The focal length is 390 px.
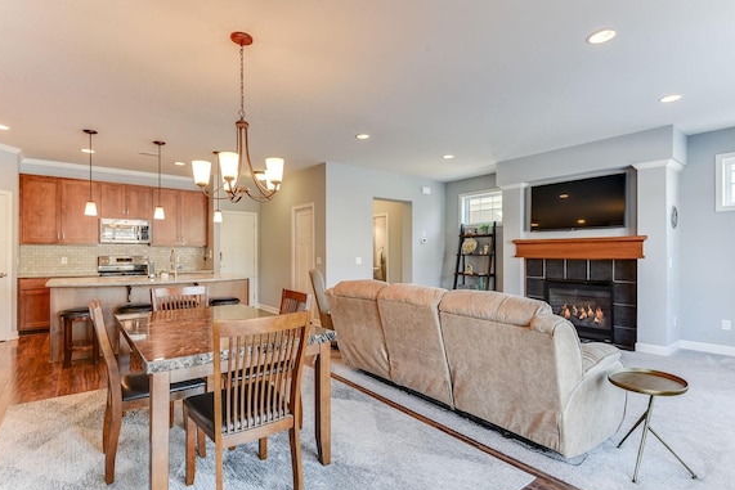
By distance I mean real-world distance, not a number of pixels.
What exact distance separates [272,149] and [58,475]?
422cm

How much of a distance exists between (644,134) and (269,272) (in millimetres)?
6218

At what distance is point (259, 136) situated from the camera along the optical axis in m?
4.79

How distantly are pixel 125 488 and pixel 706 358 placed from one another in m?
5.71

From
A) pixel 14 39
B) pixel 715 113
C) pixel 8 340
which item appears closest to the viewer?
pixel 14 39

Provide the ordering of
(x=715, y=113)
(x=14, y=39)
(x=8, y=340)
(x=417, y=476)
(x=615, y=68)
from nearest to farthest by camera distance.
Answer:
1. (x=417, y=476)
2. (x=14, y=39)
3. (x=615, y=68)
4. (x=715, y=113)
5. (x=8, y=340)

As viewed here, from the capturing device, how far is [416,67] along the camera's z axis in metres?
3.06

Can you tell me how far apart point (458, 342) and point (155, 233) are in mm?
6104

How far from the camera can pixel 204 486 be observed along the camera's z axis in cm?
199

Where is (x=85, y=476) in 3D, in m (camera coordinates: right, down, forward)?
(-1.54, 1.26, 2.05)

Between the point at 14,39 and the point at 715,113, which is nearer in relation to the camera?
the point at 14,39

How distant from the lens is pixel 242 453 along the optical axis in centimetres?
232

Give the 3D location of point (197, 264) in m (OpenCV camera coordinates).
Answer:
(-3.25, 0.37, 7.35)

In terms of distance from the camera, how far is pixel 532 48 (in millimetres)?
2802

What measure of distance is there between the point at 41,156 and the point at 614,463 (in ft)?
24.3

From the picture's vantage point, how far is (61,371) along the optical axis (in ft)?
12.7

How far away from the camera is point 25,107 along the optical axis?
369cm

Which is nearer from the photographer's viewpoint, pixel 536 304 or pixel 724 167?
pixel 536 304

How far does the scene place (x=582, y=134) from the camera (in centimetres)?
489

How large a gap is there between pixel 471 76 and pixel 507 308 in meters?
1.95

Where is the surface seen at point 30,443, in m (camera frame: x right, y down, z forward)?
(-2.16, 1.27, 2.40)

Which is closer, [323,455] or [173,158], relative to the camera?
[323,455]

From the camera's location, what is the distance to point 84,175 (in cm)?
622
